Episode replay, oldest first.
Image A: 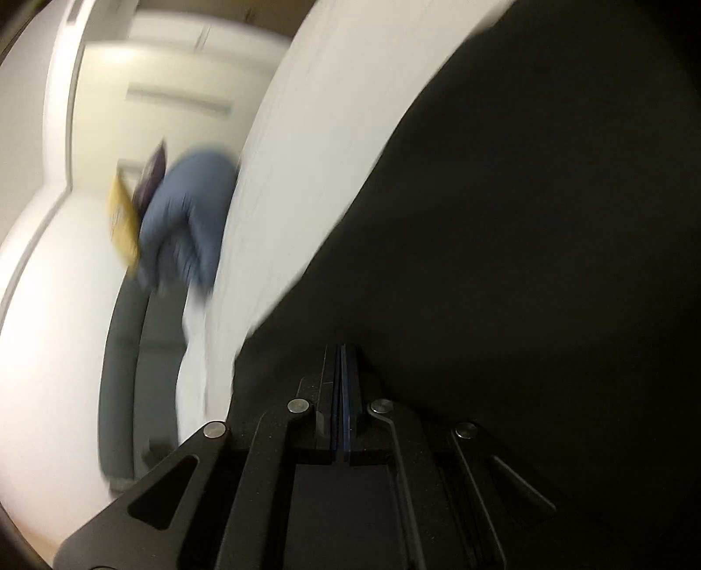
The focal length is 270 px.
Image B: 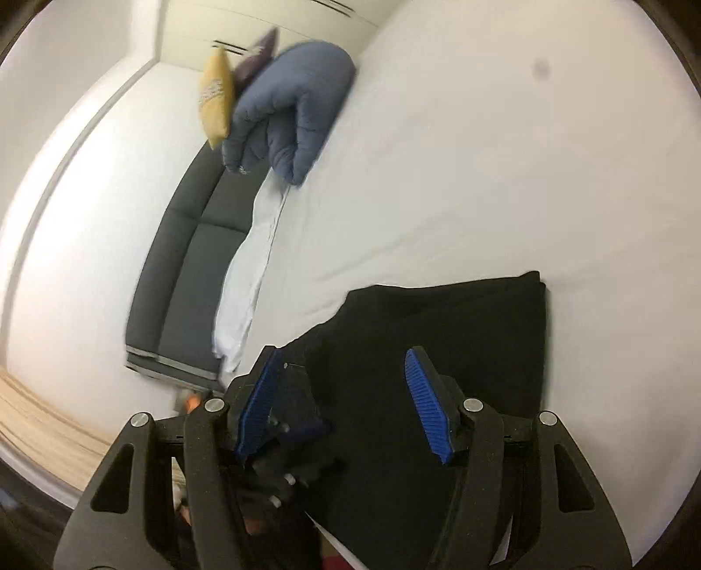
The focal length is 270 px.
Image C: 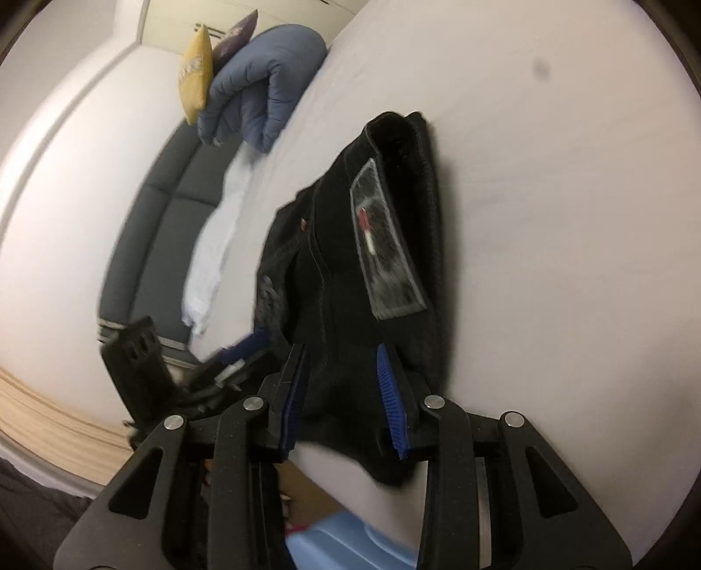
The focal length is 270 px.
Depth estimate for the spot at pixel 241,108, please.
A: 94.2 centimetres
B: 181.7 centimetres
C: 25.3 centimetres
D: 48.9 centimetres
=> A: 94.2 centimetres
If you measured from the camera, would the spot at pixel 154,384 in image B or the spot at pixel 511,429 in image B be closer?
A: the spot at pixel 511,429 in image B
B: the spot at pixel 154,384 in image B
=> A: the spot at pixel 511,429 in image B
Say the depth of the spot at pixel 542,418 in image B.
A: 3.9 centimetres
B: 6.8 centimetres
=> B: 6.8 centimetres
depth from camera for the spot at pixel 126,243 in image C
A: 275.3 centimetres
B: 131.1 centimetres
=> B: 131.1 centimetres
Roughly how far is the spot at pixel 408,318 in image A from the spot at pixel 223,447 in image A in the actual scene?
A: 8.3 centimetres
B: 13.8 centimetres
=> A: 8.3 centimetres
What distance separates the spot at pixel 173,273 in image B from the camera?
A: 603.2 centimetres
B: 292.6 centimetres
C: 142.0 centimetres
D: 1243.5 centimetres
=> C: 142.0 centimetres
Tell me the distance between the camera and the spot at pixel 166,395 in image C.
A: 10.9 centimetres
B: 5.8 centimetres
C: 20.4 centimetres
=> C: 20.4 centimetres
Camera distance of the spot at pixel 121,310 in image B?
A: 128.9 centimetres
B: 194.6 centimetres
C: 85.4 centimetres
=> A: 128.9 centimetres
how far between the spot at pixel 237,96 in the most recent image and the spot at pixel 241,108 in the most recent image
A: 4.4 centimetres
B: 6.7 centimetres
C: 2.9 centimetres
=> B: 6.7 centimetres
